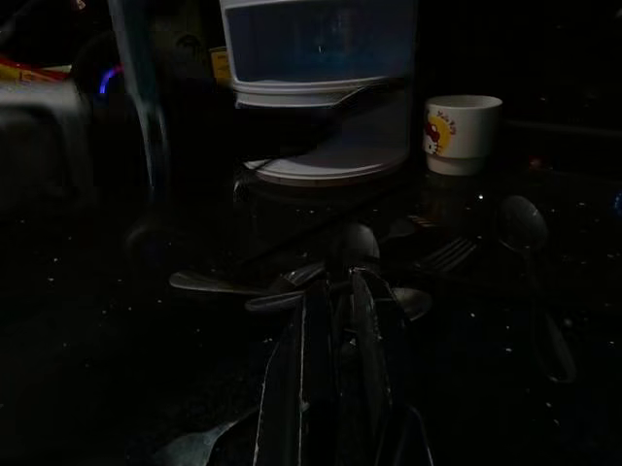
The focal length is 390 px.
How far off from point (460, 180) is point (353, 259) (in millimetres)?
226

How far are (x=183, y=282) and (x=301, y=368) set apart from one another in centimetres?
24.0

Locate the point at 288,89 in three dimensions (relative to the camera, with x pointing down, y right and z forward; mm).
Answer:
(-147, -23, 425)

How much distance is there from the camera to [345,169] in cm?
46.2

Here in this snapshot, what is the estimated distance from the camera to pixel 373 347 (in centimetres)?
7.7

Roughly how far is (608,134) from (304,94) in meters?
0.321

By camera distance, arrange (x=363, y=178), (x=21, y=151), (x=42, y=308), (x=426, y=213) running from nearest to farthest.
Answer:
(x=21, y=151) < (x=42, y=308) < (x=426, y=213) < (x=363, y=178)

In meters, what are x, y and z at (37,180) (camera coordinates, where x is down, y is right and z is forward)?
(-0.018, -0.111, 0.160)

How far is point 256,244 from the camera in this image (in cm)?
34.4

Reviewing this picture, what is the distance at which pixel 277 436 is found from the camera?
0.063 m

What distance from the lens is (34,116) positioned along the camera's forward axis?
0.502ft

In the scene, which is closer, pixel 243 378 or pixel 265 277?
pixel 243 378

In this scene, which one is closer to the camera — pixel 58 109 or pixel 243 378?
pixel 58 109

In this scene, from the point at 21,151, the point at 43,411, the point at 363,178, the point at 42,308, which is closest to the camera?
the point at 21,151

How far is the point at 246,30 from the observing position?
1.506 feet

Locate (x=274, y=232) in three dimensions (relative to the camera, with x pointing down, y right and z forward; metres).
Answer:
(0.006, -0.033, 0.363)

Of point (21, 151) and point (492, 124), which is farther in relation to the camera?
point (492, 124)

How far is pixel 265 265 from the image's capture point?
30.9 centimetres

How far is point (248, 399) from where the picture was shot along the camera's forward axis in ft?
0.640

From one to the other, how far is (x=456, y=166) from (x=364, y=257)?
231mm

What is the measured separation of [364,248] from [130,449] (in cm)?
18.9

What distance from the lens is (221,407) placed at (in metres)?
0.191

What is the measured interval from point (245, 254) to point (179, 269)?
53mm
